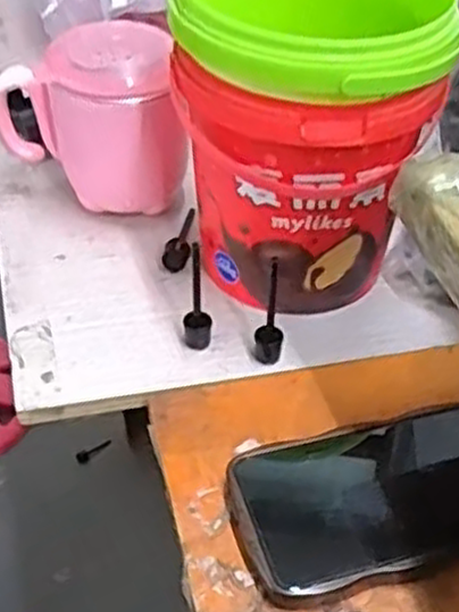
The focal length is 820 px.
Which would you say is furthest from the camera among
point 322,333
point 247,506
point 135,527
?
point 135,527

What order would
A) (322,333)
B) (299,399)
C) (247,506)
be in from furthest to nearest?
(322,333) > (299,399) > (247,506)

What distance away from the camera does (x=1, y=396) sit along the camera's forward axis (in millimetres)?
1341

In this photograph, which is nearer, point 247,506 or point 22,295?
point 247,506

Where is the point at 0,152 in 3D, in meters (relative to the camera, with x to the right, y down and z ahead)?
(-0.156, -0.102, 0.600)

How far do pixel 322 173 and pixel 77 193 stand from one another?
183 millimetres

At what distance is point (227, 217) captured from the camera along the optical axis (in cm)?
43.8

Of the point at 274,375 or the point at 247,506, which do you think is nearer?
the point at 247,506

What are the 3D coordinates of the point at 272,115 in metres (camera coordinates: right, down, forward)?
(0.019, -0.083, 0.387)

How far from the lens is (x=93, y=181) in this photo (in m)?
0.516

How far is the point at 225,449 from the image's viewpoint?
1.272 ft

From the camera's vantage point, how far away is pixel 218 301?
0.463m

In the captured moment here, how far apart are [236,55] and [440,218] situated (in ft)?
0.410

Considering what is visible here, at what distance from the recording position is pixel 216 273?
1.558 ft

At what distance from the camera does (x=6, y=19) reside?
28.63 inches

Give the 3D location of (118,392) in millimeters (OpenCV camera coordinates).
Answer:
(-57, 45, 425)

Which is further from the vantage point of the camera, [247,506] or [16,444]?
[16,444]

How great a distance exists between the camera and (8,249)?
0.508 m

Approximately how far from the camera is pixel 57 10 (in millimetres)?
519

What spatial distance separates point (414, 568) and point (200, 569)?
3.59 inches

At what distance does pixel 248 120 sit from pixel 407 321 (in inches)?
5.99

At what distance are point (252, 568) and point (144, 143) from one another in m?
0.259

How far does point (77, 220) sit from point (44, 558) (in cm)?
77.2
